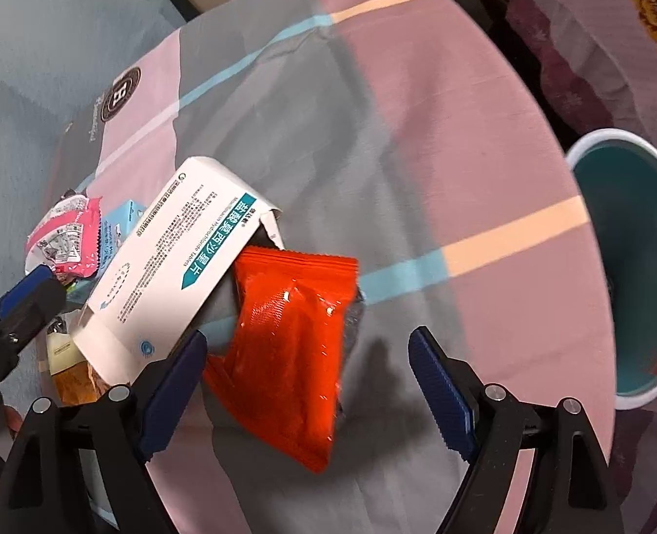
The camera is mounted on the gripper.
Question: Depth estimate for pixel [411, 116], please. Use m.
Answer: Maybe 0.155 m.

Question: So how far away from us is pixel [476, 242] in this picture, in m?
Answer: Approximately 0.137 m.

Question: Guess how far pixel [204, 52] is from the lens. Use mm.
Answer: Estimated at 224 mm.

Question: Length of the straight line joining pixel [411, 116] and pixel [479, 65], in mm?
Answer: They're about 69 mm apart.

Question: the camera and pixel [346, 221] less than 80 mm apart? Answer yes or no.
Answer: No.

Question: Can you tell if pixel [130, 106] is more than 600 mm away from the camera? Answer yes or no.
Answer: No.

